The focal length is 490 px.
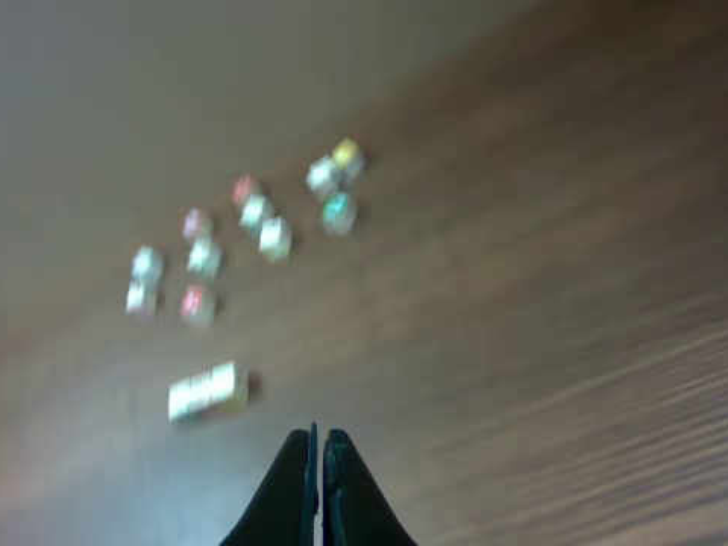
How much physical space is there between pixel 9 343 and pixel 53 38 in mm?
529

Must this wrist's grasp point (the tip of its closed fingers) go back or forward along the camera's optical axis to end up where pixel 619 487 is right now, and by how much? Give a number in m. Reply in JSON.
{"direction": "forward", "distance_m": 0.289}

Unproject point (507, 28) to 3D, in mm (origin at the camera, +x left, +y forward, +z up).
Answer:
(-202, 718, 349)

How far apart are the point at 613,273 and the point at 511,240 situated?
0.101 meters

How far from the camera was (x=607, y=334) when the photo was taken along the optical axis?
0.445m

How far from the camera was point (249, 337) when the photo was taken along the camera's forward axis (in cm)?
59.5

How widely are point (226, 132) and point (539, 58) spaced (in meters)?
0.442

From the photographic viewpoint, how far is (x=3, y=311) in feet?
2.787

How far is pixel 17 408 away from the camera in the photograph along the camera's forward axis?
0.698 meters

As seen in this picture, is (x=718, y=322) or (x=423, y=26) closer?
(x=718, y=322)

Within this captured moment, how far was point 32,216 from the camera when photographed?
726mm

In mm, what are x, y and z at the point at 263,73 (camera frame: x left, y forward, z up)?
(141, 670, 277)

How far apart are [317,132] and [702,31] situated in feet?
1.597

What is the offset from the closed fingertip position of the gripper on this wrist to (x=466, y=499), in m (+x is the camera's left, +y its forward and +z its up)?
(-0.093, 0.321, -0.153)

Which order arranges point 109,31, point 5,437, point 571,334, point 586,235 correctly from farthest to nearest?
point 5,437, point 109,31, point 586,235, point 571,334

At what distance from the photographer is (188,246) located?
0.738 metres

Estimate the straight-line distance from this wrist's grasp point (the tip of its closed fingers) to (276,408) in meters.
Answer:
0.457

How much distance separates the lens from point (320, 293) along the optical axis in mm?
589

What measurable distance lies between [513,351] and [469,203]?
7.41 inches

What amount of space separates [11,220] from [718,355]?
897 millimetres

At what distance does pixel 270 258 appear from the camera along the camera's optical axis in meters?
0.654

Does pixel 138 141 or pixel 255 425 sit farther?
pixel 138 141

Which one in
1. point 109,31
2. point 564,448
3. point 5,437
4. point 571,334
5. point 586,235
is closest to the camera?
point 564,448

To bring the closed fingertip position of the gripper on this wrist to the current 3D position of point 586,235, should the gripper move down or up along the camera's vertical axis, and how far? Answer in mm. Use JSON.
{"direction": "up", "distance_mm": 71}

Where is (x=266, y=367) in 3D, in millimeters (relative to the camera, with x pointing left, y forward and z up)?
(114, 562, -110)

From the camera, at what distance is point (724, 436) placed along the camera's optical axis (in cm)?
37.8
